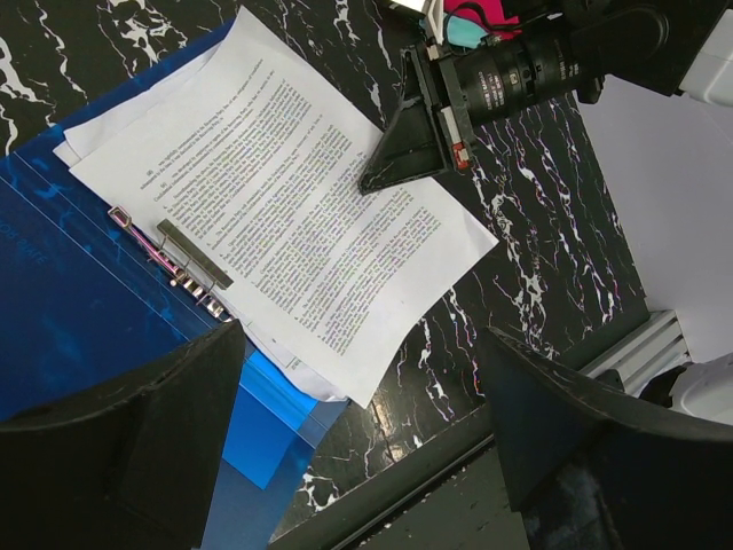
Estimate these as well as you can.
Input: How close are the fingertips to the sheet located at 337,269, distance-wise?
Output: Roughly 27 cm
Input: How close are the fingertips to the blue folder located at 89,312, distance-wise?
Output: Roughly 25 cm
